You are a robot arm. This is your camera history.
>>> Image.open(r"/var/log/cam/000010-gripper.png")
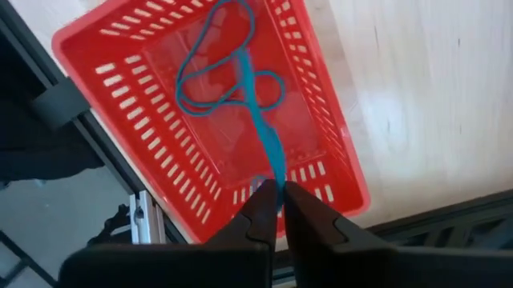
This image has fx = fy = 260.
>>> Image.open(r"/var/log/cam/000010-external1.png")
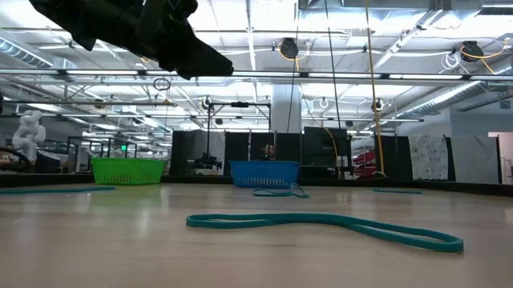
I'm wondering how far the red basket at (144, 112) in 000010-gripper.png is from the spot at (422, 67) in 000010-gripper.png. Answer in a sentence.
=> I get 17.8cm.
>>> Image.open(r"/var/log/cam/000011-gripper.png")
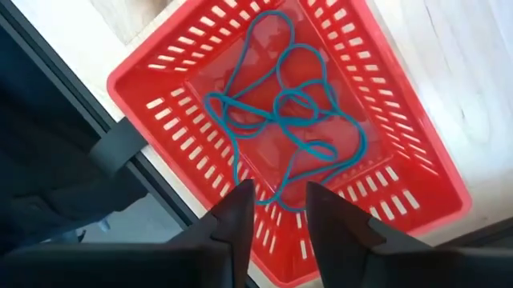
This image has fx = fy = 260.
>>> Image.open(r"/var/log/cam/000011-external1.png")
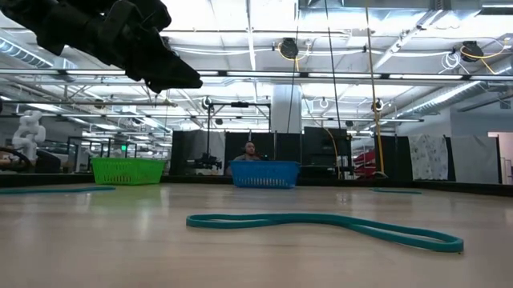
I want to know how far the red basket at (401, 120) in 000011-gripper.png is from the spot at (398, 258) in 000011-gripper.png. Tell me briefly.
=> roughly 9.4cm
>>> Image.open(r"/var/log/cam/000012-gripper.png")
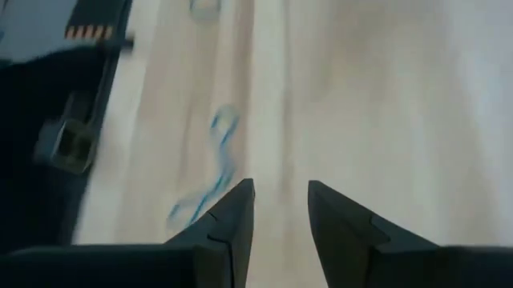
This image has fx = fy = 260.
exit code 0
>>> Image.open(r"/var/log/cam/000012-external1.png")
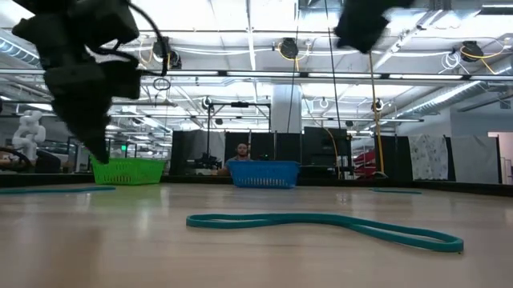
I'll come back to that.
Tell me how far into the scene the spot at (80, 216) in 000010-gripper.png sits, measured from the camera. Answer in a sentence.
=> The spot at (80, 216) in 000010-gripper.png sits about 124.4cm away.
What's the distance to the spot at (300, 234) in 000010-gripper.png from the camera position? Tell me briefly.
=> About 8.0cm from the camera.
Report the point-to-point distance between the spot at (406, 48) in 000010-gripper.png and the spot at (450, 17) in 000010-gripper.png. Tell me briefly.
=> Somewhere around 2.8cm.
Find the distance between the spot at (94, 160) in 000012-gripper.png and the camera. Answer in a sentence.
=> It's 30.3cm away.
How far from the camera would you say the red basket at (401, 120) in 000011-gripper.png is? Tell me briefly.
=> 12.6cm.
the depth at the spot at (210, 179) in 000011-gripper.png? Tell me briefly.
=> 14.9cm or so.
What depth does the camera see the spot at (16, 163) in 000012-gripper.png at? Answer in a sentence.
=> It's 31.5cm away.
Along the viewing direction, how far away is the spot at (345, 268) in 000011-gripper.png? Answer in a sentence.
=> I'd say 7.0cm.
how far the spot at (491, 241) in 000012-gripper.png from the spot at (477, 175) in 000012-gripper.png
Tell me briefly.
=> Close to 6.0cm.
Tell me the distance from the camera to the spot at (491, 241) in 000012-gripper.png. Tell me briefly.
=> About 23.1cm.
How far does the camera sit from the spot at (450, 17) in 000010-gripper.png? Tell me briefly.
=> 15.3cm.
